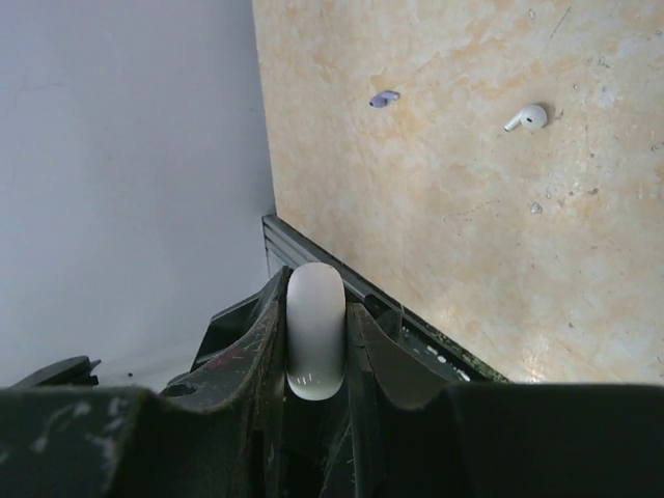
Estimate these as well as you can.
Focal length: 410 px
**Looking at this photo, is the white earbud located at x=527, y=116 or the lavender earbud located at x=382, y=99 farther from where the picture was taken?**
The lavender earbud

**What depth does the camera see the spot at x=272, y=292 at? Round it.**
Approx. 6 inches

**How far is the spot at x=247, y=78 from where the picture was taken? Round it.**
Approx. 28 inches

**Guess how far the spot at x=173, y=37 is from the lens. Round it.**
Approx. 25 inches

